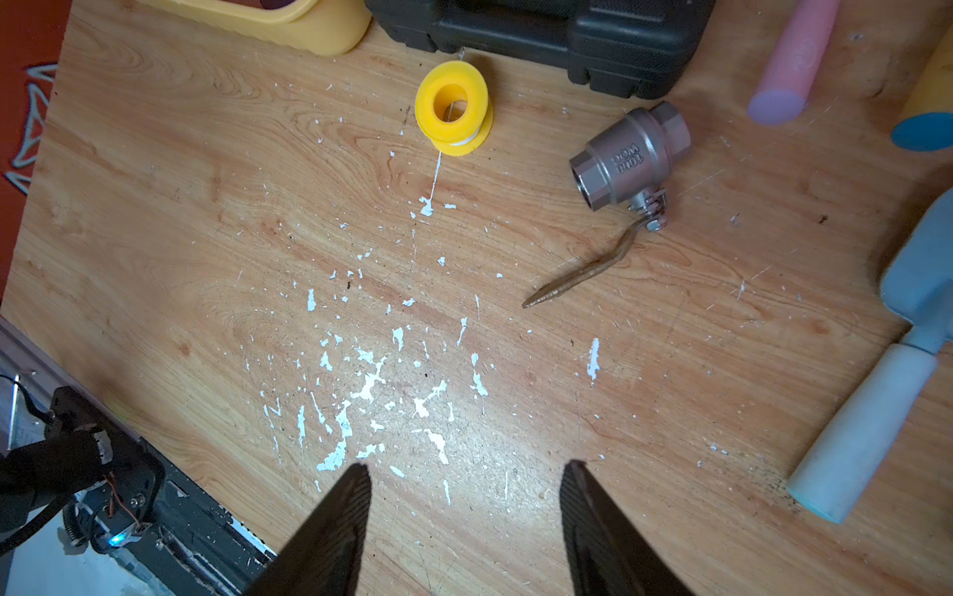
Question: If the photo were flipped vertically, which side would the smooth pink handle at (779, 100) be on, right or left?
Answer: right

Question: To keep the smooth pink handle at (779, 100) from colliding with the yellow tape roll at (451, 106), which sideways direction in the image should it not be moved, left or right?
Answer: left

